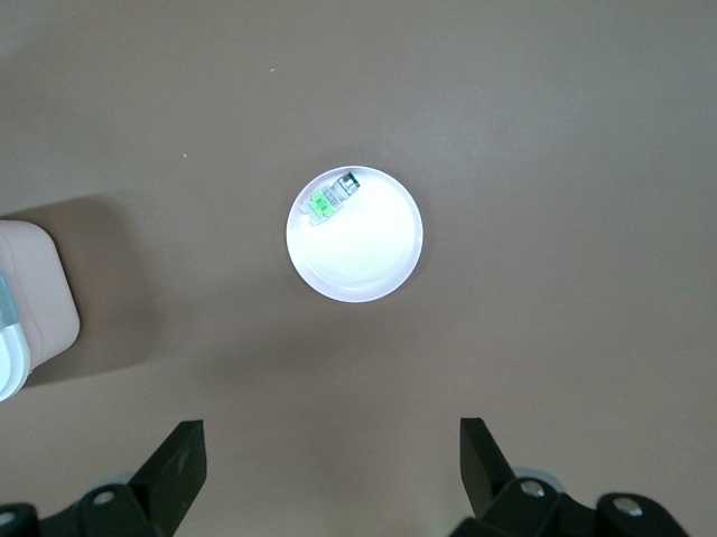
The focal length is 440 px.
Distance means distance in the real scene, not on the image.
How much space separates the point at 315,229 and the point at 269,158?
0.12 meters

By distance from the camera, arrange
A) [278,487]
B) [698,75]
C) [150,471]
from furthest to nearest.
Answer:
[278,487], [698,75], [150,471]

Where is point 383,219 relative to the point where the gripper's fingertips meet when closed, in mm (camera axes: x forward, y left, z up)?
(433, -42, 129)

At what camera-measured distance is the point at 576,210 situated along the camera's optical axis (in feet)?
1.92

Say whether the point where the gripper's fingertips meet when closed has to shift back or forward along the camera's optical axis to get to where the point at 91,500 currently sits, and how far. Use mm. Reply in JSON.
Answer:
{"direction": "back", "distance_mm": 61}

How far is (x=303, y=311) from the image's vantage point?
0.62 meters

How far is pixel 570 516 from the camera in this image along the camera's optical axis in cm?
9.9

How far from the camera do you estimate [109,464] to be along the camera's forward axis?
0.68m

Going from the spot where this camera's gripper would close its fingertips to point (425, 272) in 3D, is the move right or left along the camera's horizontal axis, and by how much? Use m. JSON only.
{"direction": "right", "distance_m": 0.100}

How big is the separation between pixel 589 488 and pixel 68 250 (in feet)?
2.79

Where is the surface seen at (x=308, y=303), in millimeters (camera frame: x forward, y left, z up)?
(622, 75, -48)

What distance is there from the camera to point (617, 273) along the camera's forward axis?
0.59m

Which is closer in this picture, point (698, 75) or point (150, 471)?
point (150, 471)

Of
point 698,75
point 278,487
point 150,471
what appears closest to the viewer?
point 150,471

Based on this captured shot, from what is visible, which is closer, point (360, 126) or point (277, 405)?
point (360, 126)

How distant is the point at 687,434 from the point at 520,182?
445mm

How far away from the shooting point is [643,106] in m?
0.56

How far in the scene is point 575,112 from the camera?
56.4cm

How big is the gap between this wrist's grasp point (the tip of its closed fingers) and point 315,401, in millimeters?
503

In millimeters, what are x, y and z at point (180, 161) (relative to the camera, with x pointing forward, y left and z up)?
(599, 250, 151)

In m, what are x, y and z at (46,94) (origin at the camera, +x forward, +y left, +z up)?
(0.593, 0.435, 0.243)

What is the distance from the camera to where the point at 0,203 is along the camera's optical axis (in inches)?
24.41

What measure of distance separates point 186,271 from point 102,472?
36.3 centimetres

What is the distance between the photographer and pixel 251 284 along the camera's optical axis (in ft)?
2.04

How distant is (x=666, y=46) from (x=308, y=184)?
491 mm

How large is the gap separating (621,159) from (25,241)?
0.79 metres
